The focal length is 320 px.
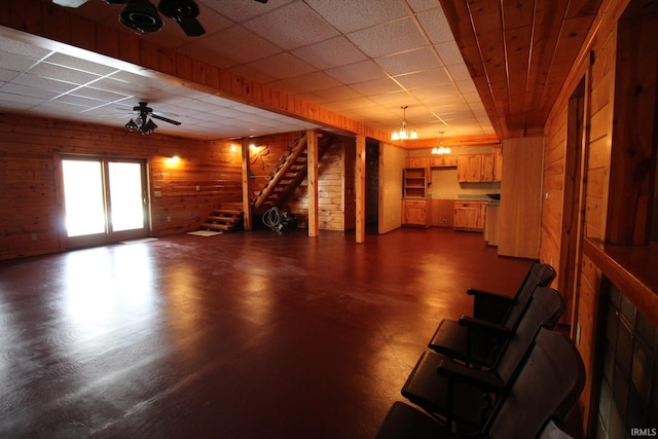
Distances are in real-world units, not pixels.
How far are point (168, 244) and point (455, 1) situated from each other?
728 centimetres

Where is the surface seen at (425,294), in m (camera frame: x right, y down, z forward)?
(1.19, 0.93, 3.92)

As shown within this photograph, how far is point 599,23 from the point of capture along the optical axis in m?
1.85

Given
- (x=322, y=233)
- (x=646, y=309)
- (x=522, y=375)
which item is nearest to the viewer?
(x=646, y=309)

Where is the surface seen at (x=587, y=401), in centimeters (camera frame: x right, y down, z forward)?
(139, 98, 171)

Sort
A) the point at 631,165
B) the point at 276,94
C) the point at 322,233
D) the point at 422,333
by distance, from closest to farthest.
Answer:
the point at 631,165, the point at 422,333, the point at 276,94, the point at 322,233

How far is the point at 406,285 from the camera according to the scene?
14.0ft

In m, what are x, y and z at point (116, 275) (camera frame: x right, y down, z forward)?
(-3.23, 0.84, 4.82)

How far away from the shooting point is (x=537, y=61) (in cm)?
260

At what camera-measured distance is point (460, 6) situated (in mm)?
1780

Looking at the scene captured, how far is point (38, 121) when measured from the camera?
615cm

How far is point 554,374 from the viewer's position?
3.21ft

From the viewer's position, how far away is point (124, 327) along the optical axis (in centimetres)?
306

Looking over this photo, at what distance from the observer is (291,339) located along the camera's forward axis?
9.23ft

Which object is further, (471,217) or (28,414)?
(471,217)

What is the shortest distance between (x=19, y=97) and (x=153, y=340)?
463 cm

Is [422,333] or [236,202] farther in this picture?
[236,202]

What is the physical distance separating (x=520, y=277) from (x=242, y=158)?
7950mm

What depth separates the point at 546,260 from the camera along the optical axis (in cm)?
428

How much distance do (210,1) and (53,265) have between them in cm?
545

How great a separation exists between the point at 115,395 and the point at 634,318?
2850 mm

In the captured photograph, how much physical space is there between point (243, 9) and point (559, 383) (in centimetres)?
296

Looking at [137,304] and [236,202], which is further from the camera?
[236,202]
